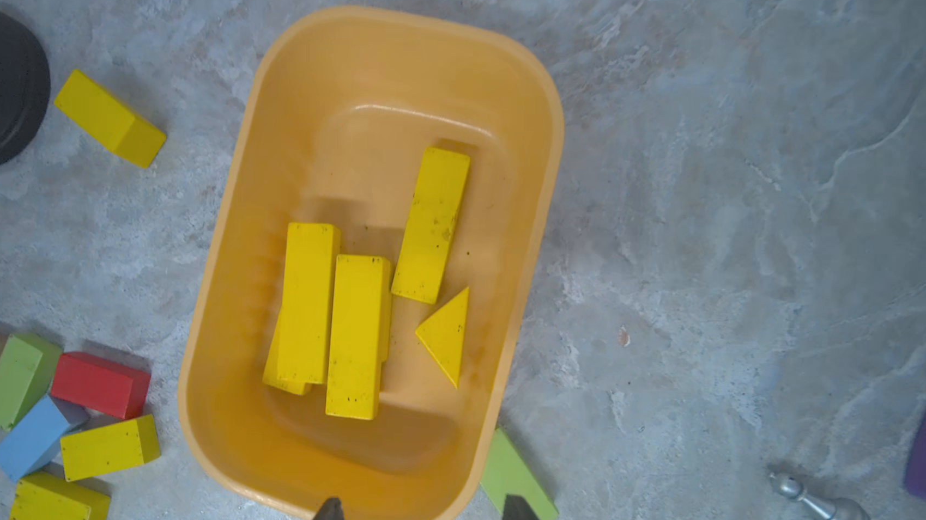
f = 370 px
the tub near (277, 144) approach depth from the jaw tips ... 17.3 cm
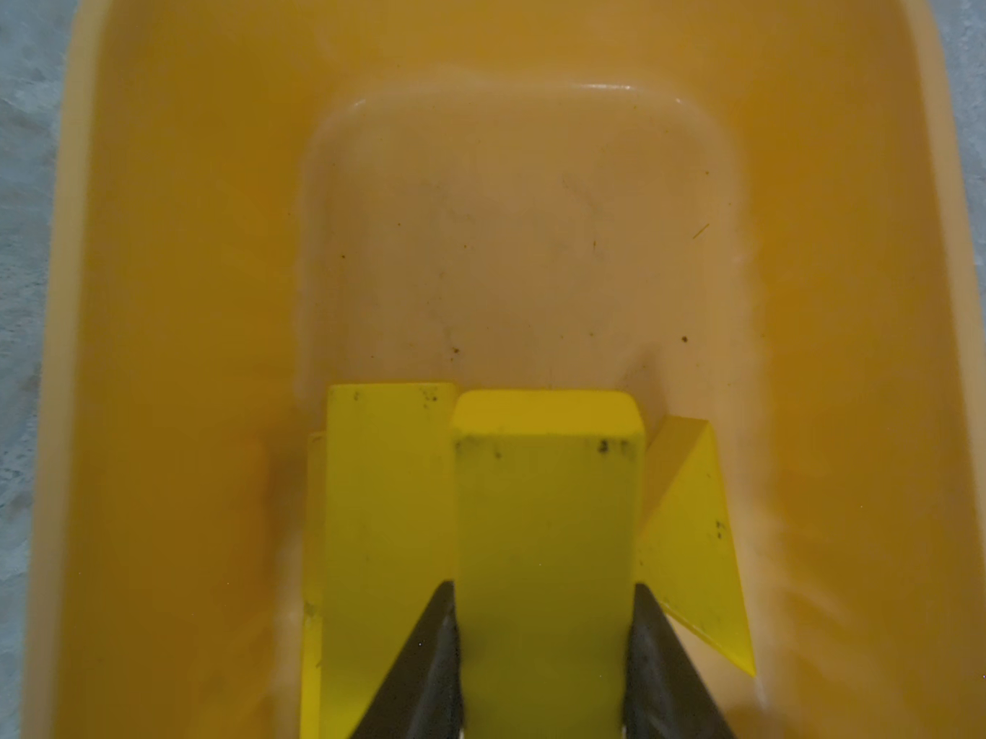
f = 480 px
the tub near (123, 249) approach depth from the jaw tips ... 2.2 cm
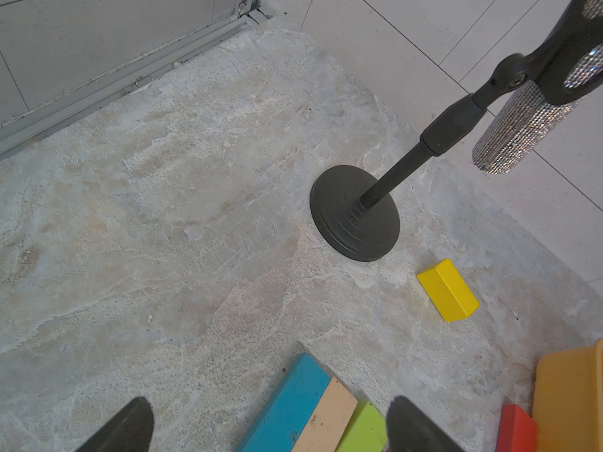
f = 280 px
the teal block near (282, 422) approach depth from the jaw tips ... 6.4 cm
